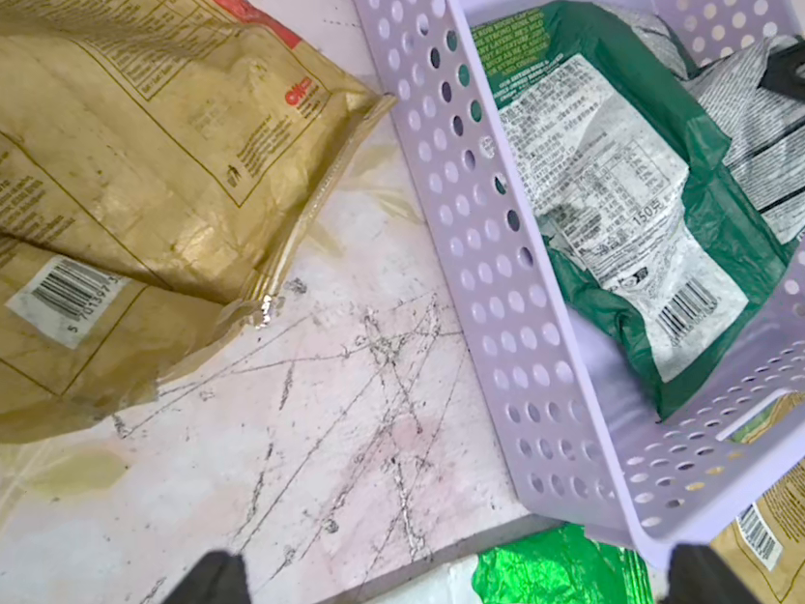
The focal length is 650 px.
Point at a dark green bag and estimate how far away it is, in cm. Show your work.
Position in the image: (666, 253)
Edge pixels: (528, 11), (723, 355)
Span in the image = sqrt((723 - 528)^2 + (355 - 11)^2) = 395 px
True span: about 20.5 cm
Distance from the camera = focal length * true span / span in the image = 650 * 20.5 / 395 = 33.7 cm
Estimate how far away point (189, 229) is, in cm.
24.0
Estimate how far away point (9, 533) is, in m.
0.209
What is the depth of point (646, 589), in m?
0.317
